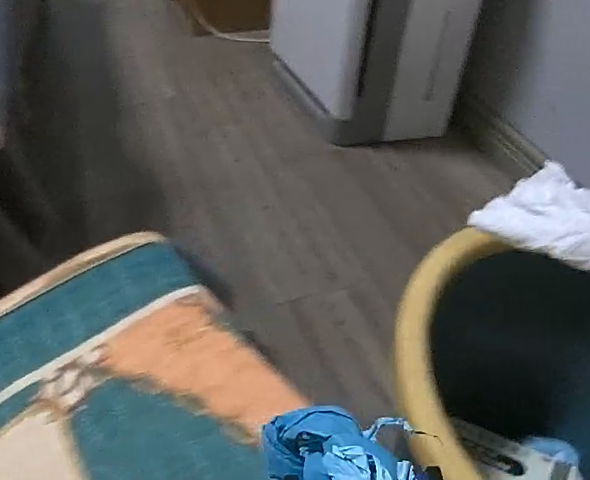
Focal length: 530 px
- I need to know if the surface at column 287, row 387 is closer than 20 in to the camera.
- yes
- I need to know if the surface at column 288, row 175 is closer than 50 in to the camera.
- yes
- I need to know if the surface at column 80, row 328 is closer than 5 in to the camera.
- no
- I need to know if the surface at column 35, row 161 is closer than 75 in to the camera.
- yes
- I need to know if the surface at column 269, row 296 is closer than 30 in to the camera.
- yes
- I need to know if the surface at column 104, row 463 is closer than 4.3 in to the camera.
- no
